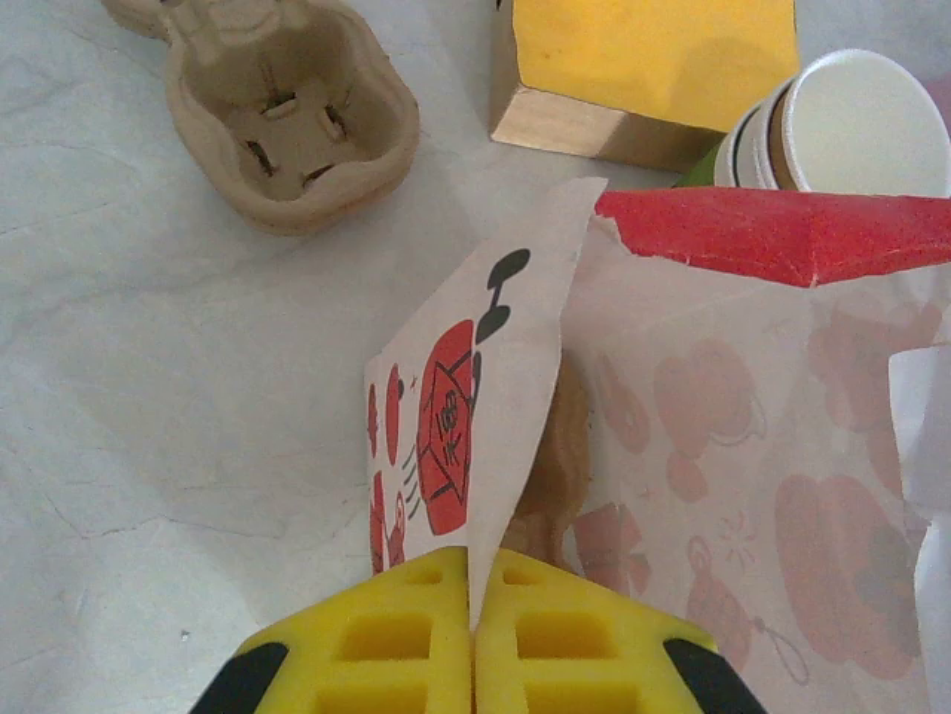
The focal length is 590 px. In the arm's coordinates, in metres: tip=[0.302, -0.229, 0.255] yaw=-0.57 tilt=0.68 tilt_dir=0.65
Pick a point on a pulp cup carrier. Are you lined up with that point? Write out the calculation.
Pulp cup carrier: at (290, 104)
Spot straight below the gripper: (352, 497)
Error right in the image ≈ -0.042 m
Error up in the image ≈ 0.208 m
Image right, in the arm's axes = (cos(yaw), sin(yaw)) = (cos(-0.57), sin(-0.57)) = (0.842, -0.540)
Image up, in the arm's axes = (-sin(yaw), cos(yaw)) = (0.540, 0.842)
Move = error right × image right + error up × image up = -0.042 × (0.842, -0.540) + 0.208 × (0.540, 0.842) = (0.077, 0.198) m
Goal = tip + move = (0.302, -0.229) + (0.077, 0.198) = (0.379, -0.031) m
Length of the move = √(0.077² + 0.198²) = 0.212 m
Lined up (within 0.02 m)? 0.212 ≥ 0.02, so no
